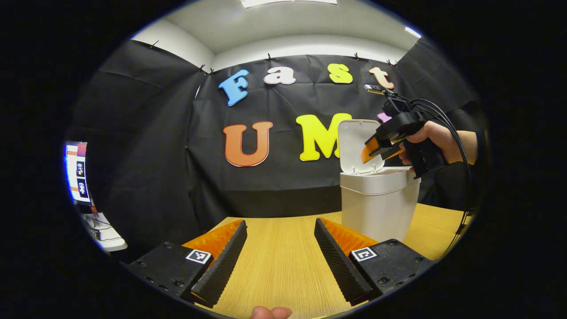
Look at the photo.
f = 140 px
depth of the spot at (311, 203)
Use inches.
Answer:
27.9 in.
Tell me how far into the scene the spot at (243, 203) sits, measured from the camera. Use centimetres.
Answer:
72.6 cm.
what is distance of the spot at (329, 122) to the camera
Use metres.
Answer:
0.757 m.
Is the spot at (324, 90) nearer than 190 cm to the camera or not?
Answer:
Yes.
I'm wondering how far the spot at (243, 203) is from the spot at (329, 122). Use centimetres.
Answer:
70.9 cm.
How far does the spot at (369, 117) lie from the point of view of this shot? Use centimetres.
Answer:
73.1 cm.
